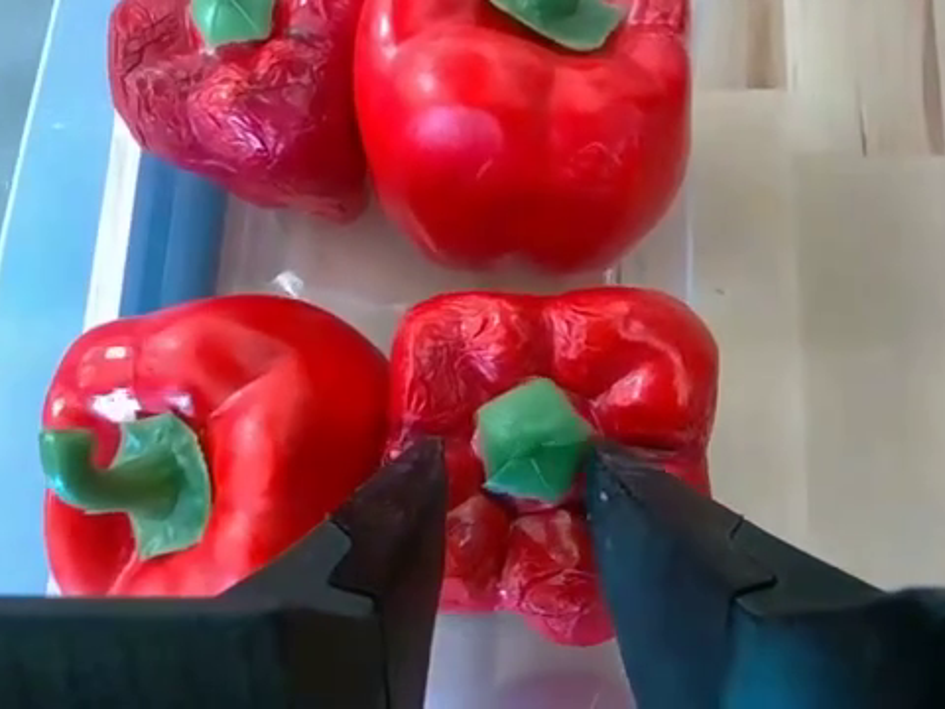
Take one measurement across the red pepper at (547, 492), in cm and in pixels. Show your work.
Real span ≈ 5.9 cm
Opposite edges: (540, 631), (558, 295)
Span in the image = √((558 − 540)² + (631 − 295)²) = 336 px
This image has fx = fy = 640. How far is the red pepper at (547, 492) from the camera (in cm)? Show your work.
Depth = focal length × real span ÷ span in the image = 640 × 5.9 ÷ 336 = 11.2 cm
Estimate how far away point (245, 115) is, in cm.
13.5
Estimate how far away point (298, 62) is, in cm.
13.5
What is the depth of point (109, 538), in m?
0.120
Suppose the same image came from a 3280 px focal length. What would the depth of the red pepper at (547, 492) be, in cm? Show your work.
Depth = focal length × real span ÷ span in the image = 3280 × 5.9 ÷ 336 = 57.6 cm
